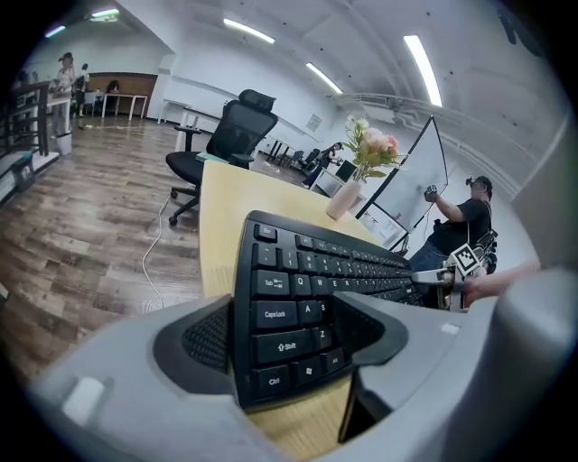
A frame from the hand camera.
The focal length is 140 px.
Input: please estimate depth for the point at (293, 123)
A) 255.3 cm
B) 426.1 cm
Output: B) 426.1 cm
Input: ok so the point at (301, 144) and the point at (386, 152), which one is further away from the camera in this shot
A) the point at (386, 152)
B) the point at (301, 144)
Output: B) the point at (301, 144)
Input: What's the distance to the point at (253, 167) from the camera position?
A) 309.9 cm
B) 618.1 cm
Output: A) 309.9 cm
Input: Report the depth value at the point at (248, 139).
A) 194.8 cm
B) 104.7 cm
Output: B) 104.7 cm
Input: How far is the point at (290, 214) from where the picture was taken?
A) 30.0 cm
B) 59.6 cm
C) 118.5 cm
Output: A) 30.0 cm
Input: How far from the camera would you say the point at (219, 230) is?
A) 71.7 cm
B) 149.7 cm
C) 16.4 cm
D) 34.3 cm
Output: C) 16.4 cm
